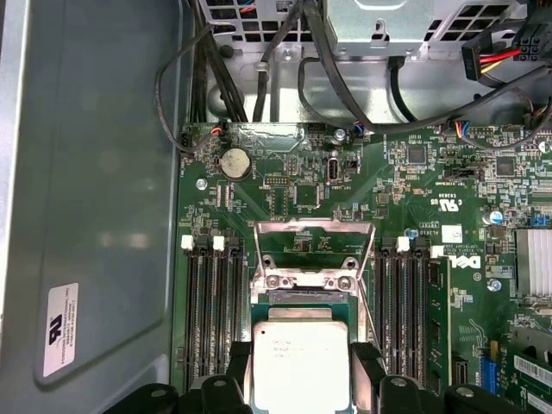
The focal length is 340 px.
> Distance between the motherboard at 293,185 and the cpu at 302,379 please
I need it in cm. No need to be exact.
Roughly 13 cm.
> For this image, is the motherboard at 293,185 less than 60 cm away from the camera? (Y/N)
Y
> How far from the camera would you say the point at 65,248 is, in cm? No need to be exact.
That's 12 cm.
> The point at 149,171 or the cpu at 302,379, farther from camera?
The point at 149,171, it's more distant.
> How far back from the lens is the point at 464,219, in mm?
I'd estimate 225 mm.
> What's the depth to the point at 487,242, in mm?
It's 222 mm away.
